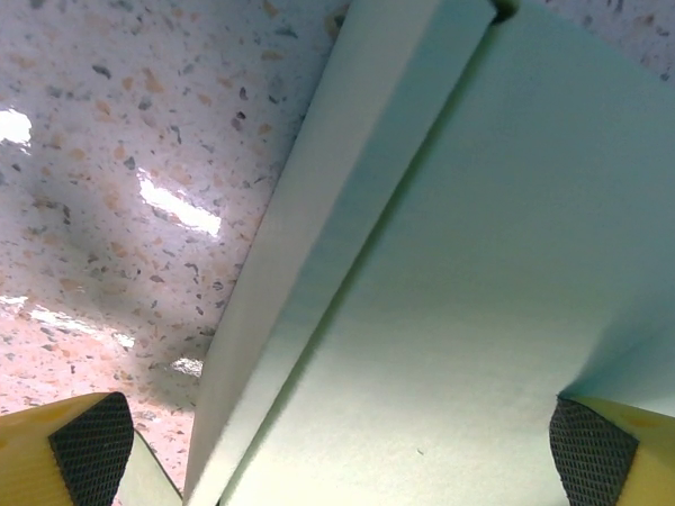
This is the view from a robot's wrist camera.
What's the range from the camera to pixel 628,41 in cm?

8.9 cm

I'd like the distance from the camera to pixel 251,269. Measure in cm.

8.9 cm

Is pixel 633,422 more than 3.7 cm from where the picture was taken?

Yep

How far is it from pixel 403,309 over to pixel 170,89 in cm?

5.7 cm

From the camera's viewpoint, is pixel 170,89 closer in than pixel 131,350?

Yep

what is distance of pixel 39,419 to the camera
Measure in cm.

7.5 cm

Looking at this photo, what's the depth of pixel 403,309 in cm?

6.3 cm

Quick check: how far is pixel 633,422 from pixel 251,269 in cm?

7.5 cm

